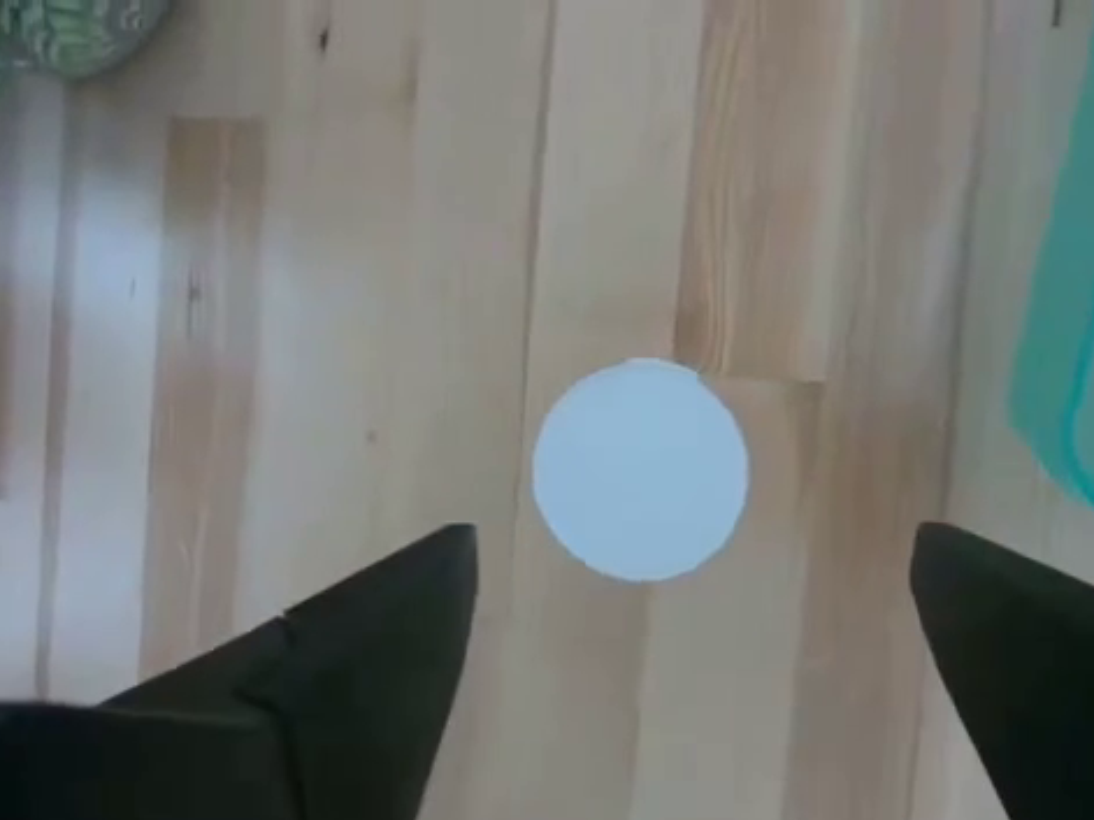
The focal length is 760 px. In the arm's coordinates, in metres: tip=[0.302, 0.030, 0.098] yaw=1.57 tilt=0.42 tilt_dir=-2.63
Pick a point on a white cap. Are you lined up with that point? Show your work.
White cap: pixel (642, 468)
Spot straight below the gripper: (723, 510)
Gap right in the image ~ -0.017 m
Gap up in the image ~ 0.009 m
Image right, in the arm's axes = (cos(yaw), sin(yaw)) = (cos(1.57), sin(1.57)) = (0.001, 1.000)
Image up, in the arm's axes = (-sin(yaw), cos(yaw)) = (-1.000, 0.001)
Move = gap right * image right + gap up * image up = -0.017 * (0.001, 1.000) + 0.009 * (-1.000, 0.001) = (-0.009, -0.017) m
Goal = tip + move = (0.302, 0.030) + (-0.009, -0.017) = (0.293, 0.013) m
Length of the move = sqrt((-0.009)**2 + (-0.017)**2) = 0.019 m
Lined up (within 0.02 m)? 0.019 < 0.02, so yes
